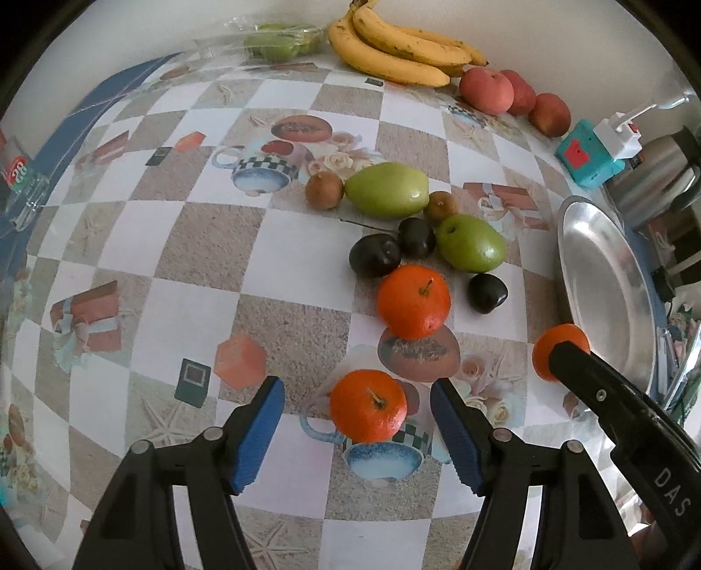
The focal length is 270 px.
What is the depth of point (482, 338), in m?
0.17
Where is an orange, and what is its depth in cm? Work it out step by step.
Position in the image: (412, 295)
Opposite edges: (393, 272), (435, 331)
Size in the image = √((435 − 393)² + (331 − 272)²) = 72 px
Real size ≈ 3.8 cm
Distance from the camera = focal length × real size / size in the image = 270 × 3.8 / 72 = 14.2 cm
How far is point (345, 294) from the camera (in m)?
0.16
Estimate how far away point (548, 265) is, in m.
0.20
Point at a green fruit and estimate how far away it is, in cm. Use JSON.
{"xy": [385, 189], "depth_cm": 14.8}
